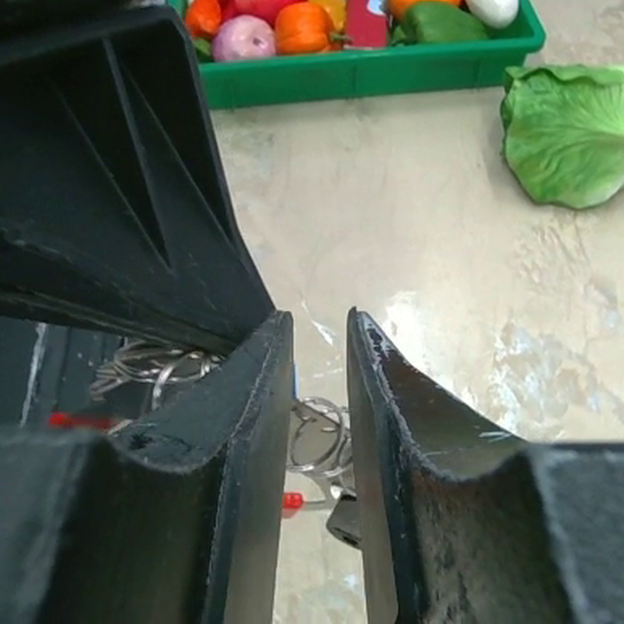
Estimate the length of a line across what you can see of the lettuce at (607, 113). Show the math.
Actual size: about 11.2 cm
Endpoints: (607, 66), (607, 199)
Size in pixels = 199 - 66 = 133 px
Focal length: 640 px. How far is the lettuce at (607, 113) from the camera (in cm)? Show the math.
Depth = focal length * actual size / size in pixels = 640 * 11.2 / 133 = 53.9 cm
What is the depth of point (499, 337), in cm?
49.2
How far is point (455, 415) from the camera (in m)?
0.084
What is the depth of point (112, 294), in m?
0.114
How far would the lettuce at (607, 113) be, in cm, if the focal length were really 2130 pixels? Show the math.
Depth = focal length * actual size / size in pixels = 2130 * 11.2 / 133 = 179.4 cm
